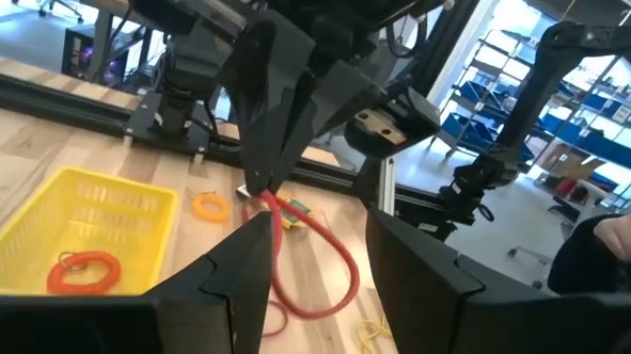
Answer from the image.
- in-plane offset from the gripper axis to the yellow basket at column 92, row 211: 21.5 cm to the left; 10.8 cm down
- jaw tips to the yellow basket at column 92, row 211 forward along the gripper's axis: 21.6 cm
